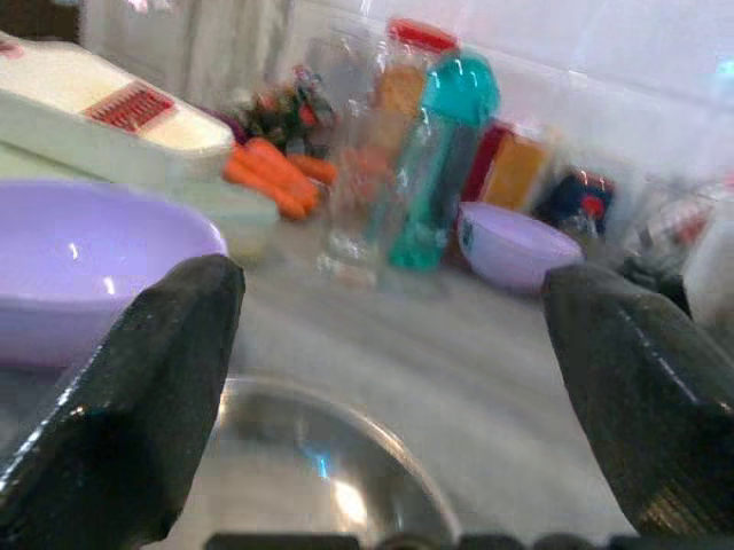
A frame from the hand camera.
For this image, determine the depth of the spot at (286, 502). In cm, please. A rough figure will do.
The spot at (286, 502) sits about 19 cm away.
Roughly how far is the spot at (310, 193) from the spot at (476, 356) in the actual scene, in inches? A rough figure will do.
They're about 11 in apart.
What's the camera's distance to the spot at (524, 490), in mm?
Roughly 246 mm from the viewpoint.
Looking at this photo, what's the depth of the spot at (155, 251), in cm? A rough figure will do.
The spot at (155, 251) sits about 30 cm away.
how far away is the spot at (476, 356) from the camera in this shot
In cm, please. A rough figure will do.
Looks like 37 cm.
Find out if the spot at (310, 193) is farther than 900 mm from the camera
no
